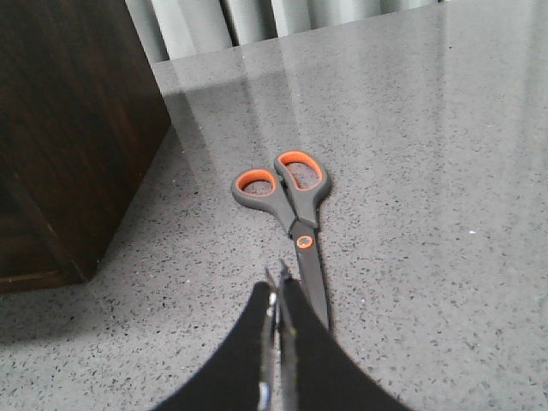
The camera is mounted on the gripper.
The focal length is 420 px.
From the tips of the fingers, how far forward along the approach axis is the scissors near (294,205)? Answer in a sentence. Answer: For the fingertips to be even with the scissors near (294,205), the arm must advance 19.3 cm.
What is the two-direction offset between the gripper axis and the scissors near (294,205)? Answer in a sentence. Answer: To center the scissors near (294,205) on the tool axis, the gripper moves 1.5 cm right and 4.5 cm down.
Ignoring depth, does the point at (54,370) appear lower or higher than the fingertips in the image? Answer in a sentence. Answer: The point at (54,370) is lower in the image.
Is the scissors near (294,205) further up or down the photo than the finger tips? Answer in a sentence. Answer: The scissors near (294,205) is further up in the photo.
